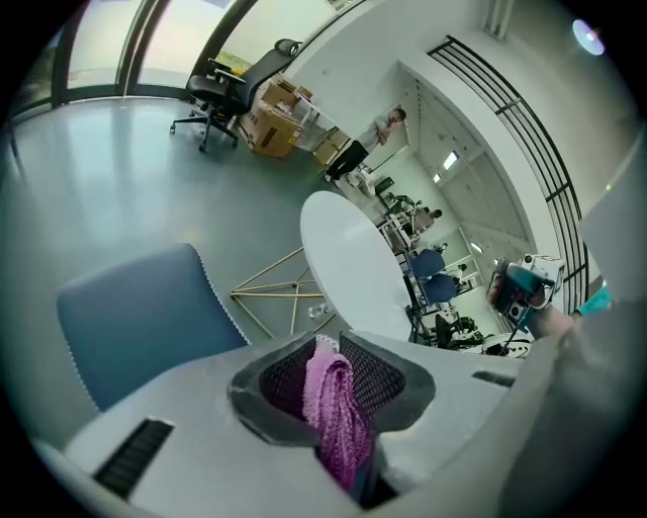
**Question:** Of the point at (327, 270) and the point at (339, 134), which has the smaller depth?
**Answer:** Looks like the point at (327, 270).

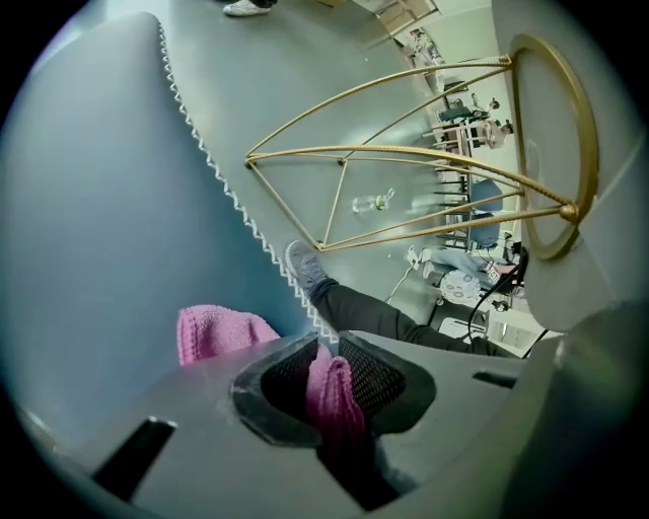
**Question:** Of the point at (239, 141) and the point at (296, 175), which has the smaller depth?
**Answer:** Looks like the point at (239, 141).

